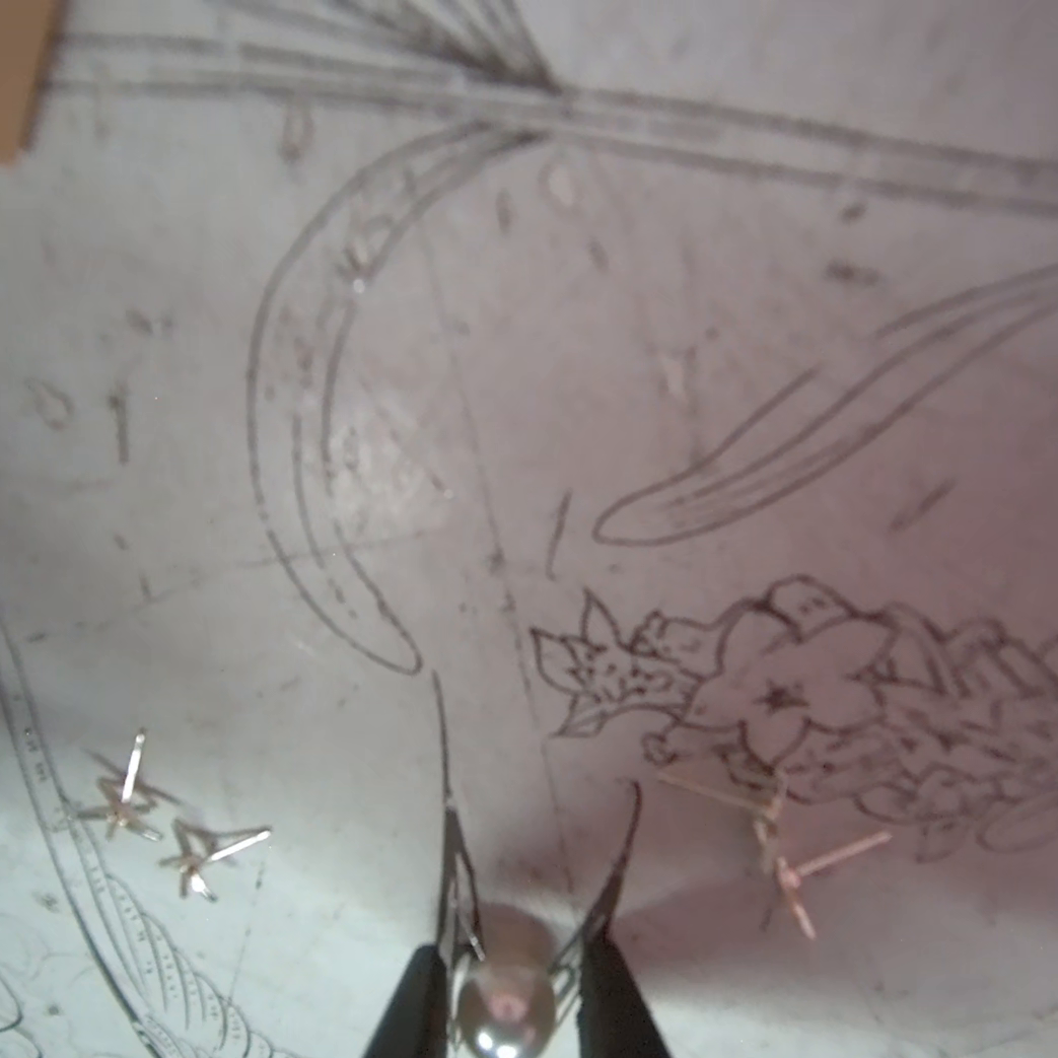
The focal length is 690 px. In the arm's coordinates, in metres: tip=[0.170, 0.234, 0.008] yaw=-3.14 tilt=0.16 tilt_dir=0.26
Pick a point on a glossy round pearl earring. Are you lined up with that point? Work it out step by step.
Glossy round pearl earring: pixel (503, 1016)
Spot straight below the gripper: (514, 986)
Error right in the image ≈ -0.001 m
Error up in the image ≈ -0.004 m
Image right, in the arm's axes = (cos(yaw), sin(yaw)) = (cos(-3.14), sin(-3.14)) = (-1.000, -0.002)
Image up, in the arm's axes = (-sin(yaw), cos(yaw)) = (0.002, -1.000)
Move = error right × image right + error up × image up = -0.001 × (-1.000, -0.002) + (-0.004) × (0.002, -1.000) = (0.001, 0.004) m
Goal = tip + move = (0.170, 0.234) + (0.001, 0.004) = (0.171, 0.238) m
Distance to move = √(0.001² + 0.004²) = 0.004 m
Lined up (within 0.02 m)? 0.004 < 0.02, so yes
